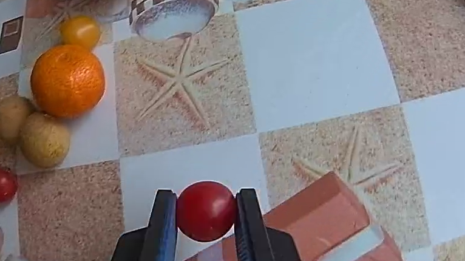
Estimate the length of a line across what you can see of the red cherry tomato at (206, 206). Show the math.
Physical span ≈ 2.0 cm
Opposite edges: (206, 181), (206, 242)
Span in the image = 242 - 181 = 61 px
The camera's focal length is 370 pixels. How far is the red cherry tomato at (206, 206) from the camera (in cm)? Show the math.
Depth = focal length · physical span / span in the image = 370 · 2.0 / 61 = 12.1 cm
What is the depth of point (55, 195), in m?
0.178
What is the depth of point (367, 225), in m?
0.138
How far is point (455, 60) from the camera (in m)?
0.147
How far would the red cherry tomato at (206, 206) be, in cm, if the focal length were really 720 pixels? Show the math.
Depth = focal length · physical span / span in the image = 720 · 2.0 / 61 = 23.6 cm
